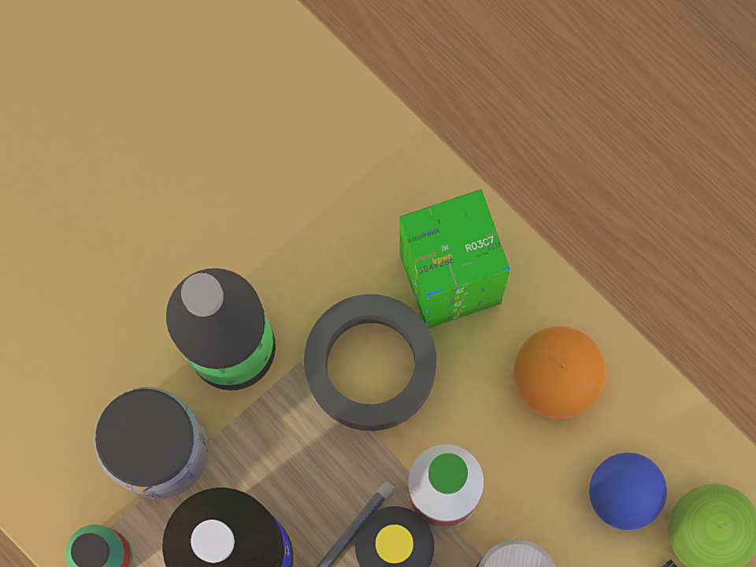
**How far is the bottle near <221, 328> from where the picture was taken (m)?**
1.76

**How far is the spot at pixel <616, 475> from where the picture was taken (m)?**
1.91

**How far is the spot at pixel <371, 224> from where the picture was taken (m)?**
2.01

**How far is the spot at pixel <25, 560> from where the picture was taken (m)?**
2.62

